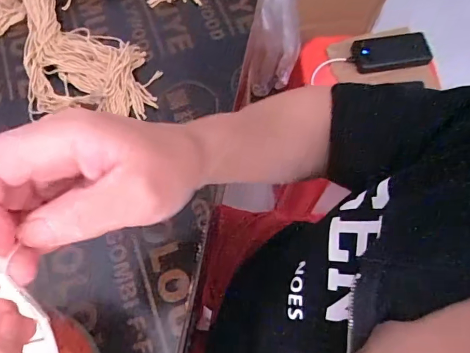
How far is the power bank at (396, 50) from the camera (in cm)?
84.9
